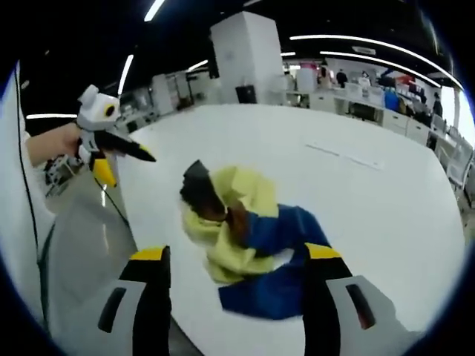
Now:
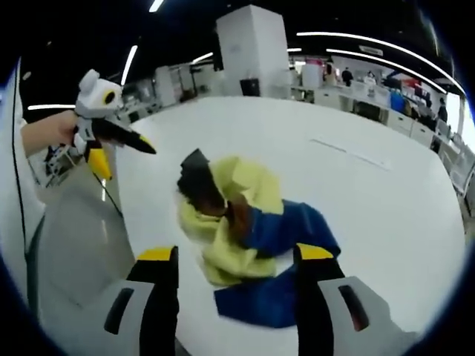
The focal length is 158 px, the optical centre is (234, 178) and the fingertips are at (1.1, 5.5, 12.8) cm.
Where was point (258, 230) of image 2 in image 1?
[255, 232]
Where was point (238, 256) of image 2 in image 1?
[239, 255]
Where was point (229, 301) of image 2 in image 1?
[232, 297]
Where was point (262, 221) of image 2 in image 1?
[259, 224]
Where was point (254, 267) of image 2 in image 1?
[253, 265]
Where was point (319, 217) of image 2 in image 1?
[312, 219]
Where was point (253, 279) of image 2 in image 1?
[253, 275]
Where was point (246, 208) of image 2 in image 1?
[244, 213]
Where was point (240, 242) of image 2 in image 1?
[240, 243]
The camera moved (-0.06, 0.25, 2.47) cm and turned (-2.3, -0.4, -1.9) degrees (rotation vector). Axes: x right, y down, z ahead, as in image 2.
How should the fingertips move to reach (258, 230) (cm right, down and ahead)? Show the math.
Same point in image 1: (255, 232)
Lens distortion: small
With the camera's turn undone = (255, 232) rotated by (2.3, 0.4, 1.9) degrees = (254, 226)
Parallax in x = 254 - 258 = -4 px, too small to triangulate
Depth ≈ 17.2 cm
Right of the camera ≈ 2.7 cm
Down from the camera ≈ 5.9 cm
Offset = (right, down, depth) - fingertips = (2.7, 5.9, 17.2) - (1.1, 5.5, 12.8) = (1.6, 0.4, 4.4) cm
If I closed now, would that point be between the fingertips? no
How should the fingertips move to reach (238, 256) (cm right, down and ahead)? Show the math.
Same point in image 1: (239, 255)
Lens distortion: small
With the camera's turn undone = (239, 255) rotated by (2.3, 0.4, 1.9) degrees = (238, 247)
Parallax in y = 247 - 256 = -9 px, too small to triangulate
Depth ≈ 17.1 cm
Right of the camera ≈ 0.5 cm
Down from the camera ≈ 9.2 cm
Offset = (right, down, depth) - fingertips = (0.5, 9.2, 17.1) - (1.1, 5.5, 12.8) = (-0.6, 3.7, 4.3) cm
If I closed now, would that point be between the fingertips? no
